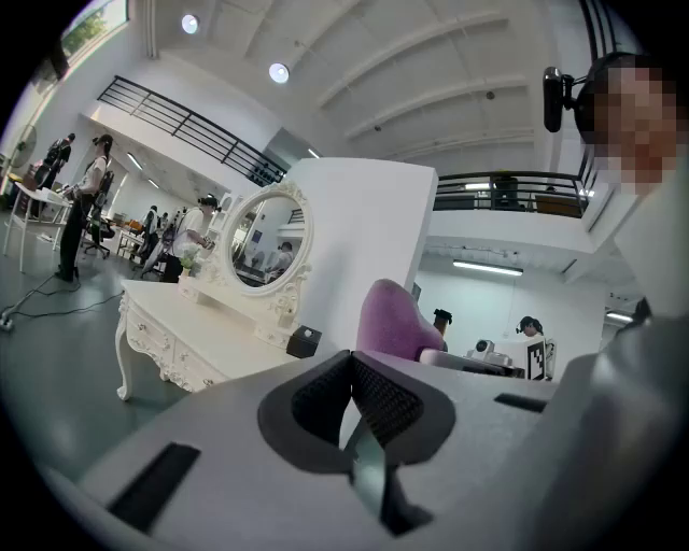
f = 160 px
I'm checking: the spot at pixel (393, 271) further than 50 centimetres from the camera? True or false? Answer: True
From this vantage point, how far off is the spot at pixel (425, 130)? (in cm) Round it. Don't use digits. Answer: Three hundred fifty-four centimetres
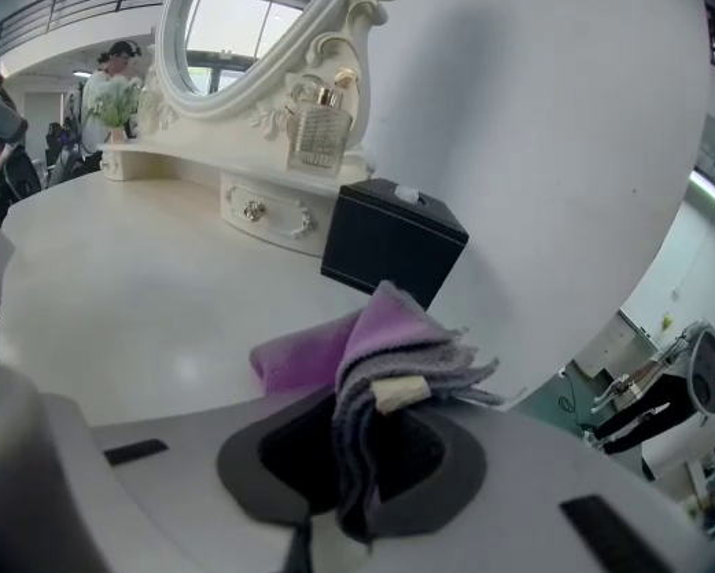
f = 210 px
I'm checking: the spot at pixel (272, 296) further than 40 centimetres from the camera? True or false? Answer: False
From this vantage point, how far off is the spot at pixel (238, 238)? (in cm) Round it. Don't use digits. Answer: Twenty-four centimetres
